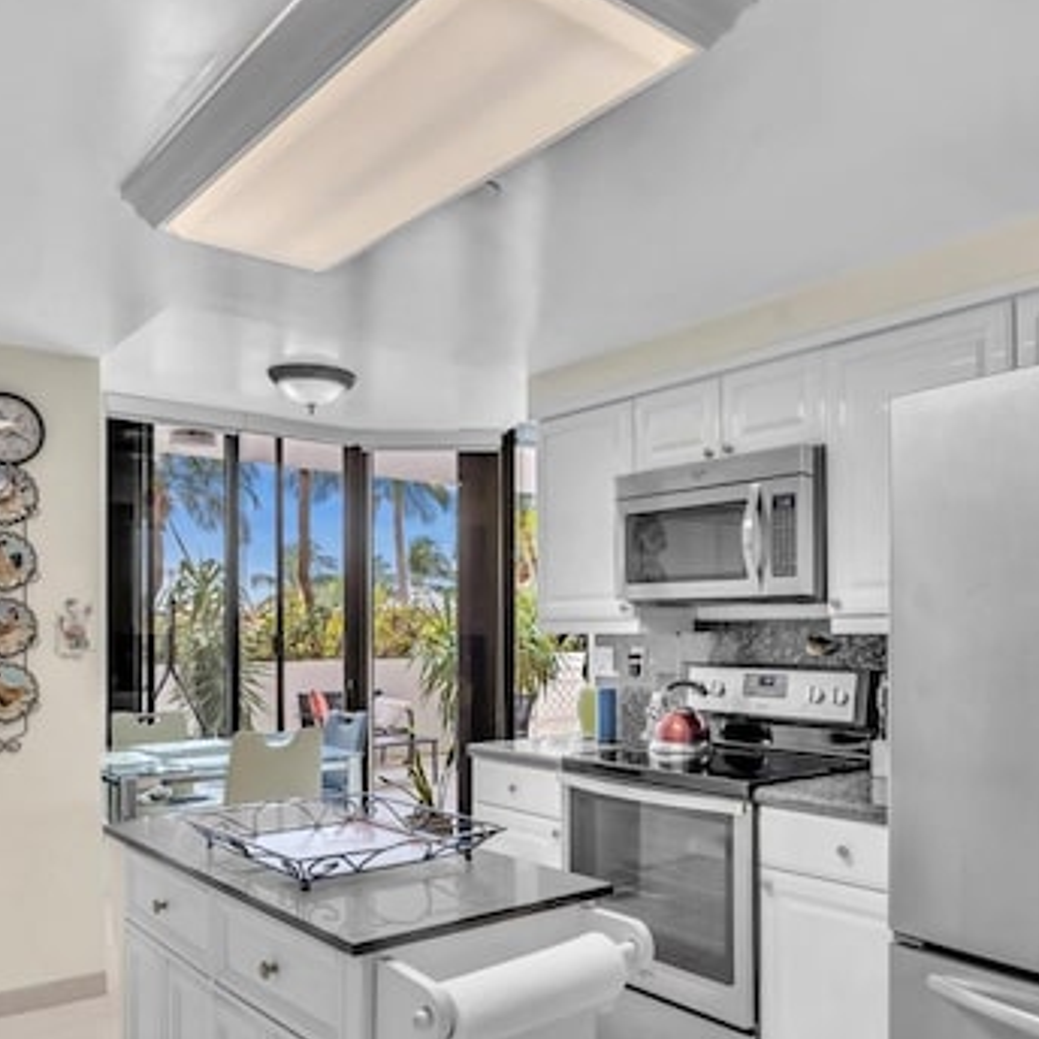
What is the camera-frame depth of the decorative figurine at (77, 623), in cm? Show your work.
Opposite edges: (75, 596), (73, 657)
Physical size parallel to the image plane: about 22.6 cm
Apparent size = sqrt((75 - 73)^2 + (657 - 596)^2) = 61 px
Focal length: about 1030 px
Depth = focal length * physical size / apparent size = 1030 * 22.6 / 61 = 381.6 cm
